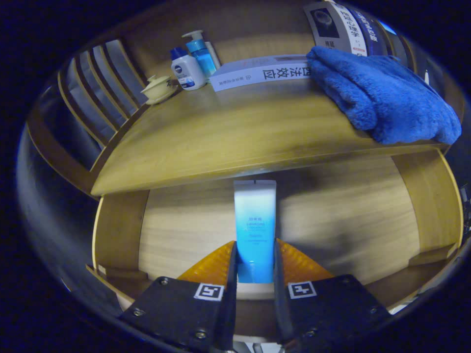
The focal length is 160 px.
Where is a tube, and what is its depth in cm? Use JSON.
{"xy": [255, 191], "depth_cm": 13.2}
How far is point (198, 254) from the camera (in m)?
0.197
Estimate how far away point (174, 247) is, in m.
0.208
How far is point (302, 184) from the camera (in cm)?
21.6
